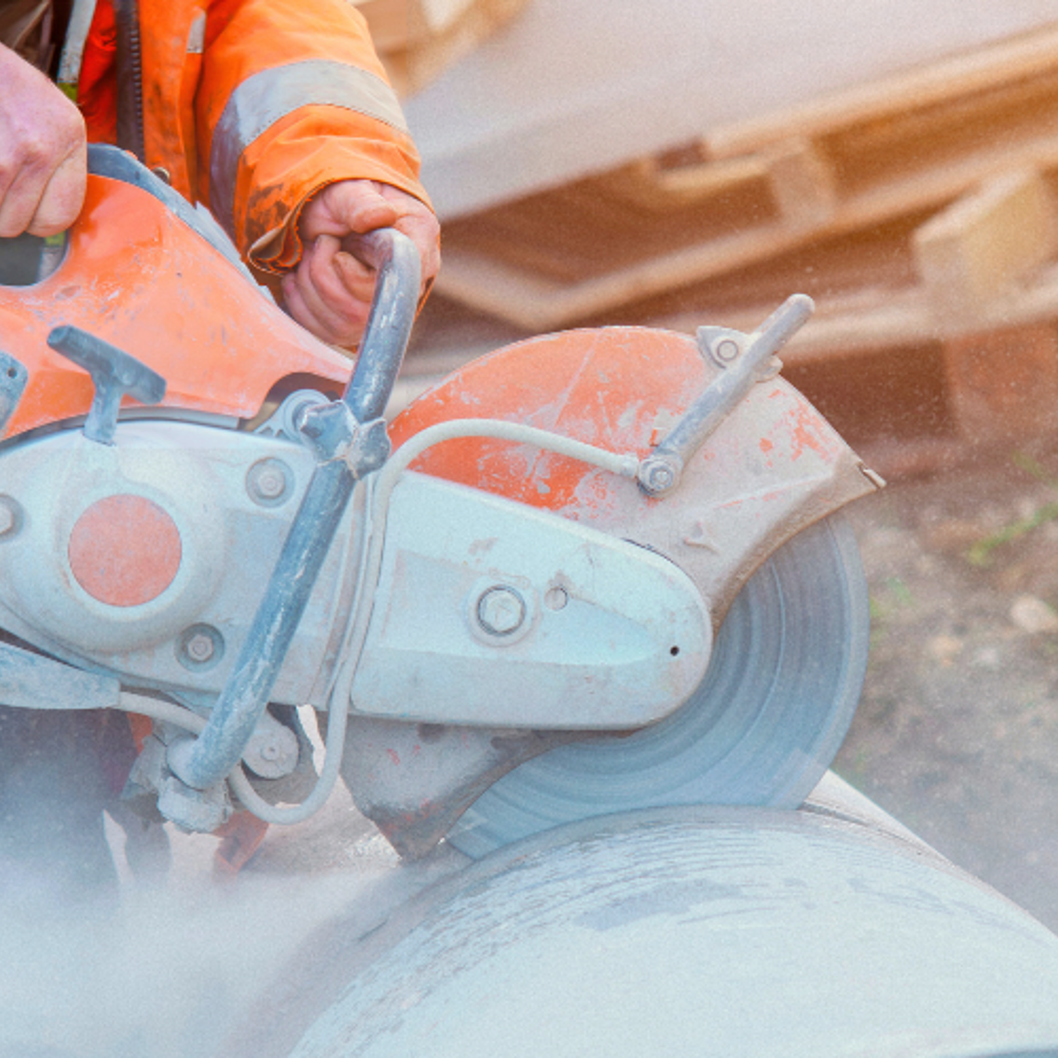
Seen from the camera, the saw top handle grip at pixel (312, 517) lies at a depth of 37 inches.
Between the circular cutting blade at pixel (726, 714) and the saw top handle grip at pixel (312, 517), the distance is 12 inches.
The orange machine body at pixel (85, 293) and the blade guard at pixel (682, 527) sit about 14 inches from each other.
The estimated distance from the surface at (297, 1) to the surface at (593, 644) is 21 inches.
The orange machine body sits 40 inches from the camera.
From the viewpoint of this photo, the blade guard at pixel (682, 527) is 40 inches away.
Relative to the camera, the circular cutting blade sits at a depth of 42 inches.
Between the surface at (834, 477) and the surface at (504, 720), the distance is 9 inches.
